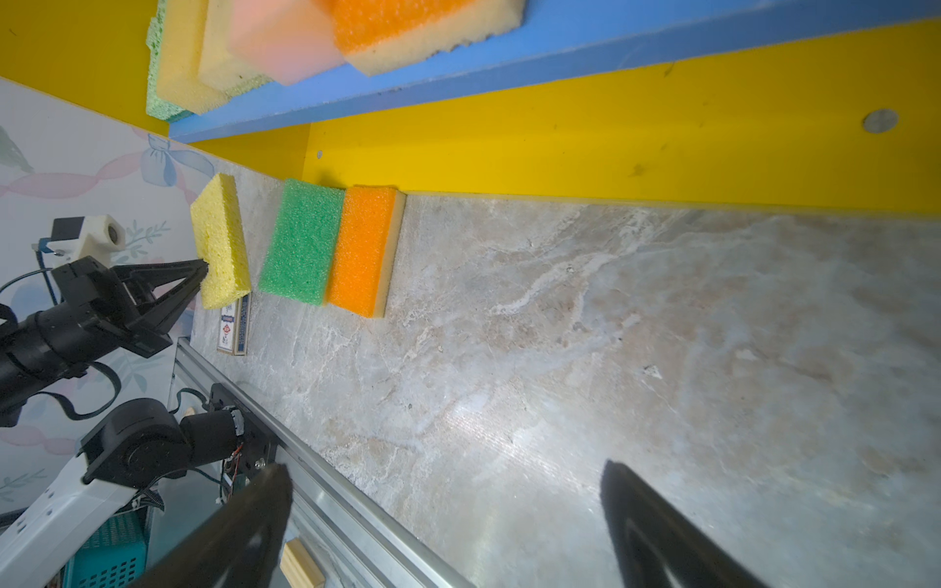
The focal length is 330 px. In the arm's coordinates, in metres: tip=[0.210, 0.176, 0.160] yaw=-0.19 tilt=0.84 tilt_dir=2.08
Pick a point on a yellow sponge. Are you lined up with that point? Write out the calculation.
Yellow sponge: at (181, 88)
Going straight down, the gripper lands at: (576, 404)
Offset right in the image ≈ -0.200 m
Offset up in the image ≈ 0.197 m
Image right, in the arm's axes = (cos(yaw), sin(yaw)) = (cos(-0.19), sin(-0.19)) = (0.982, -0.189)
Image up, in the arm's axes = (-sin(yaw), cos(yaw)) = (0.189, 0.982)
Move = offset right × image right + offset up × image up = -0.200 × (0.982, -0.189) + 0.197 × (0.189, 0.982) = (-0.159, 0.231) m
Goal = tip + move = (0.210, 0.176) + (-0.159, 0.231) = (0.051, 0.407) m
Distance to move = √((-0.159)² + 0.231²) = 0.280 m
Lined up (within 0.02 m)? 0.280 ≥ 0.02, so no
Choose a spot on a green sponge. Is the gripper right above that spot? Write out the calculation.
Green sponge: at (295, 274)
Going straight down, the gripper lands at: (576, 404)
Offset right in the image ≈ -0.292 m
Offset up in the image ≈ 0.112 m
Image right, in the arm's axes = (cos(yaw), sin(yaw)) = (cos(-0.19), sin(-0.19)) = (0.982, -0.189)
Image up, in the arm's axes = (-sin(yaw), cos(yaw)) = (0.189, 0.982)
Move = offset right × image right + offset up × image up = -0.292 × (0.982, -0.189) + 0.112 × (0.189, 0.982) = (-0.266, 0.165) m
Goal = tip + move = (0.210, 0.176) + (-0.266, 0.165) = (-0.056, 0.341) m
Distance to move = √((-0.266)² + 0.165²) = 0.313 m
Lined up (within 0.02 m)? 0.313 ≥ 0.02, so no
